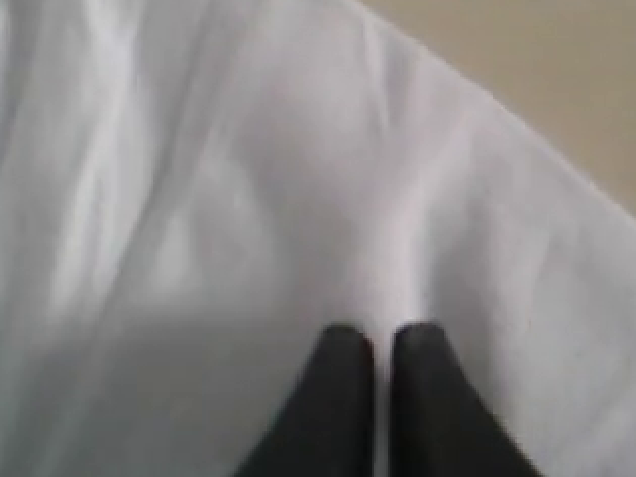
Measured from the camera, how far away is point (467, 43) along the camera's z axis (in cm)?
13.9

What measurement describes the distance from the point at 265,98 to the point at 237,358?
3.6 centimetres

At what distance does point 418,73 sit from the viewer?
0.448 ft

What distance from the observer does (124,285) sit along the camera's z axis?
0.14 metres

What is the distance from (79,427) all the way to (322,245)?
0.04 metres

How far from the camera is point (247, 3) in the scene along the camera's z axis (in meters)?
0.14

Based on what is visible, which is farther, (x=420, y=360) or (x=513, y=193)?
(x=513, y=193)

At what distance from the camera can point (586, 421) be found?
0.13 meters

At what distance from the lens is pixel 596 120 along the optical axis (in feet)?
0.44

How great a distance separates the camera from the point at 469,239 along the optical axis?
0.13m

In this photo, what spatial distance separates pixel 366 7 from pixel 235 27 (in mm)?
19

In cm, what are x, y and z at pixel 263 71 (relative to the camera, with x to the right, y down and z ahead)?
(-0.8, -2.4, 14.0)

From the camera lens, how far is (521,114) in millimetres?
138

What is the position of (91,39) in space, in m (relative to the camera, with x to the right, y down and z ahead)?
(-0.033, -0.029, 0.147)

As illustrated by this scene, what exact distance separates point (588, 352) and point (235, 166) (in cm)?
5.4

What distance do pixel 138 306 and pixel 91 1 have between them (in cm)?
4.6

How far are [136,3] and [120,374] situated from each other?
54 millimetres

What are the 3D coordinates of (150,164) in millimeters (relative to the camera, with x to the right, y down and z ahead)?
(-24, -11, 145)

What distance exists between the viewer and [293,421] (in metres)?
0.09

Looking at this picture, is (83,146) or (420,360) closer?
(420,360)

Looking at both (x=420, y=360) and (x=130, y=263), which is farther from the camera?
(x=130, y=263)
